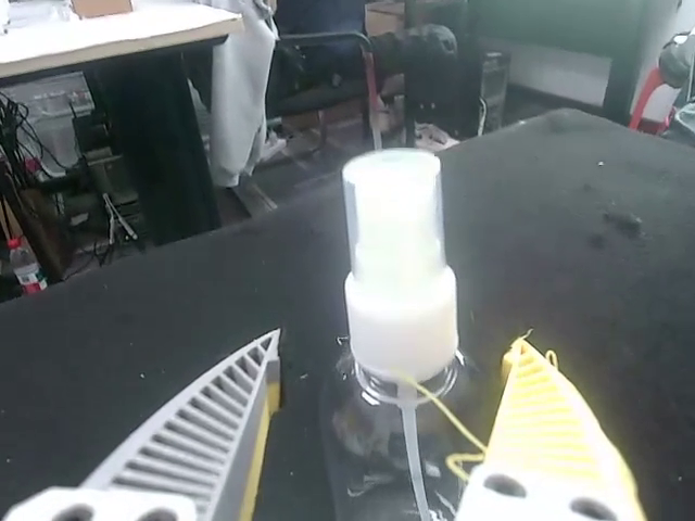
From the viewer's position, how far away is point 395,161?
0.090 m

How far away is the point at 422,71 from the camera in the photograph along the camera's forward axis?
2.010m

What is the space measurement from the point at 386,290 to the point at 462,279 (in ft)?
0.672

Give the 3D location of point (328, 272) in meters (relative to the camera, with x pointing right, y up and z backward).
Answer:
(-0.004, -0.011, -0.300)

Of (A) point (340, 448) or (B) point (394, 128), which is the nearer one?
(A) point (340, 448)

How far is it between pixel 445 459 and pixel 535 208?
27.2 centimetres

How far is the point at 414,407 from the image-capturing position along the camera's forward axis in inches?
4.02

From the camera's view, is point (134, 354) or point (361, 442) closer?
point (361, 442)

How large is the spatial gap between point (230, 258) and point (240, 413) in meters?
0.229

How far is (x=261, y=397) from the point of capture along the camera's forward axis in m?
0.105

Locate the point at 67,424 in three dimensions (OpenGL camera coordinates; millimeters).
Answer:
(-120, -76, -222)

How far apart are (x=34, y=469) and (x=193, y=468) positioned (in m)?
0.166

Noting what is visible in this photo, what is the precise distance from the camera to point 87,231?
162.0cm

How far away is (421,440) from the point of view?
0.345 feet

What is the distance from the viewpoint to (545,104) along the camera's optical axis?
2.453 metres

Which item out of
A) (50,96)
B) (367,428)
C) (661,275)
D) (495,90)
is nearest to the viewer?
(367,428)

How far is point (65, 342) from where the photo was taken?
267mm
